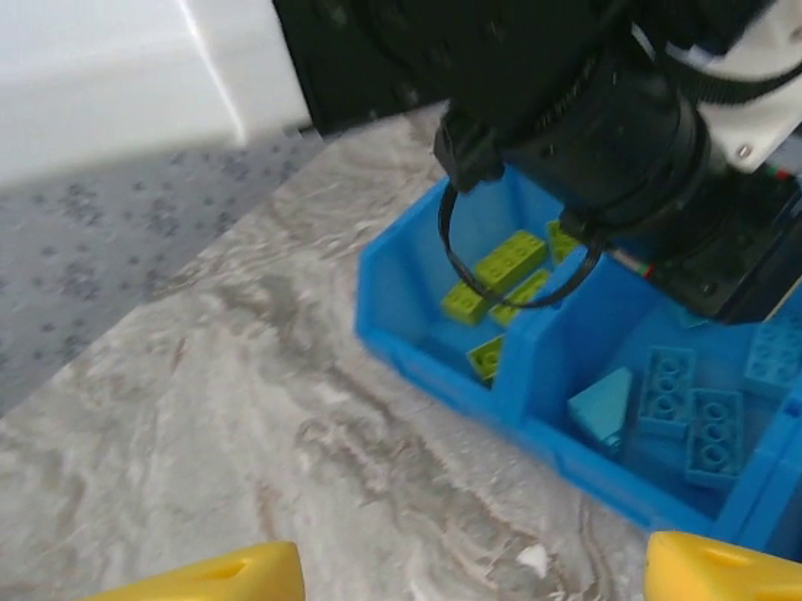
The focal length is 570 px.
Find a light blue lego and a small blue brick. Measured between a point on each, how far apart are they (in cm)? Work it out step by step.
Light blue lego: at (598, 410), depth ≈ 38.8 cm
Small blue brick: at (717, 428), depth ≈ 37.3 cm
Difference in the image plane ≈ 7.6 cm
Depth difference = 38.8 − 37.3 = 1.5 cm
Distance = √(difference in the image plane² + depth difference²) = √(7.6² + 1.5²) = 7.7 cm
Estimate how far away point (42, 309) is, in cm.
61.1
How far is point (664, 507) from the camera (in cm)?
31.8
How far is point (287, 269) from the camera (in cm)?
61.0
